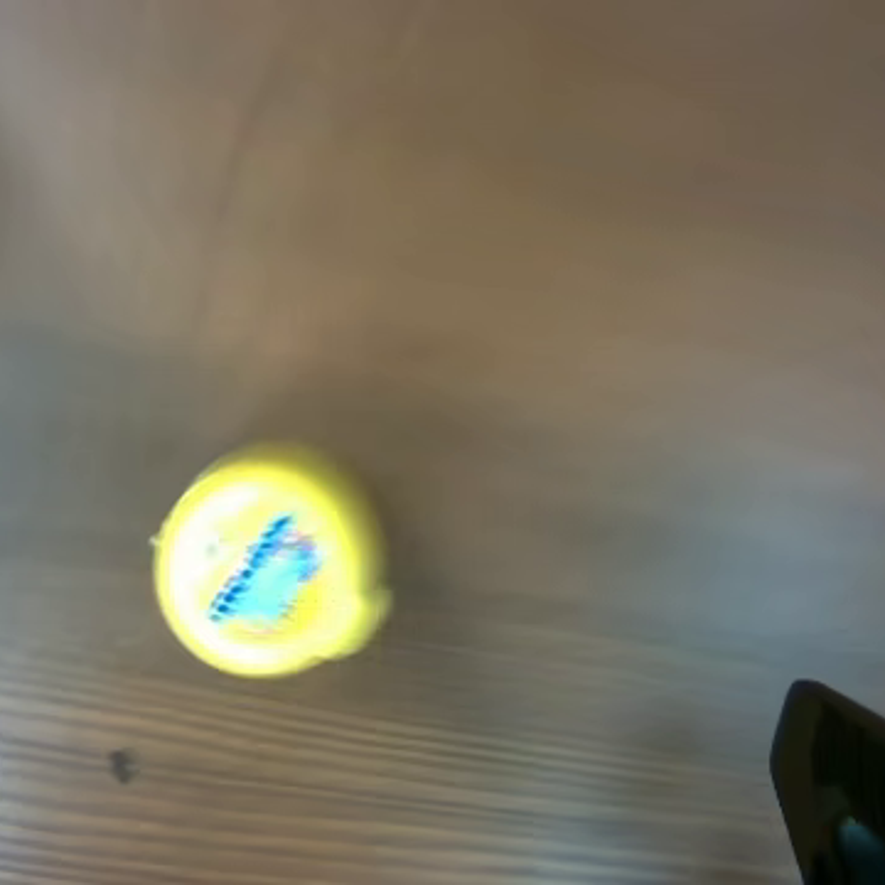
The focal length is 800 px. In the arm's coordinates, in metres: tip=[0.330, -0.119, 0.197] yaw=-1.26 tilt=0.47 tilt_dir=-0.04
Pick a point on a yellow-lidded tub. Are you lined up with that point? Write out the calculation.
Yellow-lidded tub: at (269, 539)
Going straight down, the gripper lands at: (291, 547)
Gap right in the image ≈ -0.007 m
Gap up in the image ≈ 0.002 m
Image right, in the arm's axes = (cos(yaw), sin(yaw)) = (cos(-1.26), sin(-1.26)) = (0.306, -0.952)
Image up, in the arm's axes = (-sin(yaw), cos(yaw)) = (0.952, 0.306)
Move = gap right × image right + gap up × image up = -0.007 × (0.306, -0.952) + 0.002 × (0.952, 0.306) = (0.000, 0.007) m
New position = tip + move = (0.330, -0.119) + (0.000, 0.007) = (0.330, -0.112) m
Distance to move = √(0.000² + 0.007²) = 0.007 m
Lined up (within 0.02 m)? 0.007 < 0.02, so yes
